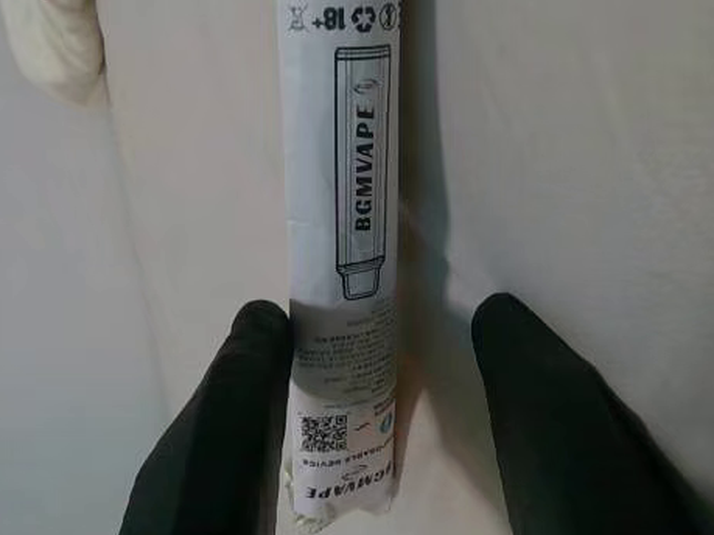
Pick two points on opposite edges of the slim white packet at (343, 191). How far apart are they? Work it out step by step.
Actual size: about 1.8 cm
Opposite edges: (285, 191), (399, 191)
Size in the image = 399 - 285 = 114 px
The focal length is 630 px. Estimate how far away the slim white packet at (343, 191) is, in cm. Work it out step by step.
Depth = focal length * actual size / size in the image = 630 * 1.8 / 114 = 9.9 cm
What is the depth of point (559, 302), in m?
0.082
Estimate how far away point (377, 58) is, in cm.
9.2
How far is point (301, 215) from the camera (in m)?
0.102
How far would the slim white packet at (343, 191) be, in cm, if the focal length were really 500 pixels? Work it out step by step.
Depth = focal length * actual size / size in the image = 500 * 1.8 / 114 = 7.9 cm
